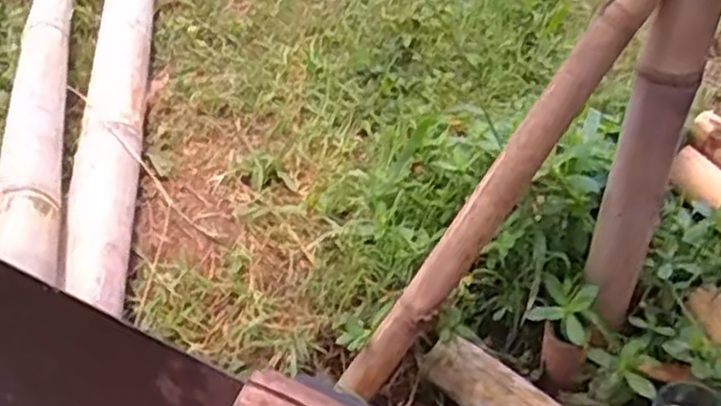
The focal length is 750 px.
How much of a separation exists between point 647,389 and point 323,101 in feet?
1.899

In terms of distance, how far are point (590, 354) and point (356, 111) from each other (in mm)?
465

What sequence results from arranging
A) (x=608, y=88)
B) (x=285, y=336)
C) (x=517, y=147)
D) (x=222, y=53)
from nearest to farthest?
(x=517, y=147)
(x=285, y=336)
(x=608, y=88)
(x=222, y=53)

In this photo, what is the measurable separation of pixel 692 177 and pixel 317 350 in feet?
1.676

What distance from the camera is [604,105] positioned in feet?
3.342

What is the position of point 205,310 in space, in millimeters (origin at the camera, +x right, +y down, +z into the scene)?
(-180, 124, 884)

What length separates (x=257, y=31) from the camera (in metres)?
1.224

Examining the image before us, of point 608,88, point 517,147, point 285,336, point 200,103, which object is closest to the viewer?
point 517,147

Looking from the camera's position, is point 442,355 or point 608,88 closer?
point 442,355

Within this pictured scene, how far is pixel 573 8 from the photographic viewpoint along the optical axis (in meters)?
1.263

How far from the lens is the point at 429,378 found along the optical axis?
83.8 centimetres

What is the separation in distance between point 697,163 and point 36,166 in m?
0.786

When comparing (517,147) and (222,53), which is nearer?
(517,147)

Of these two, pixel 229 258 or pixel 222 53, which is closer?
pixel 229 258

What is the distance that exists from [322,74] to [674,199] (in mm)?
524

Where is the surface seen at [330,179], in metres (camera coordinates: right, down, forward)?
(-0.039, -0.031, 0.976)

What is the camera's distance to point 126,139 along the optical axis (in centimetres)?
97.6

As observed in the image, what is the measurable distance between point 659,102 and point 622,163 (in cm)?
7.6

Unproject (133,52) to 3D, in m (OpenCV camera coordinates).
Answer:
(-0.327, -0.217, 1.080)

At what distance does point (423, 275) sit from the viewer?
74.0 centimetres

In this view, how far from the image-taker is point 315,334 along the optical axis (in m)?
0.853

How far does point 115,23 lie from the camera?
3.750ft

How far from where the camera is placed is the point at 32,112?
935 mm
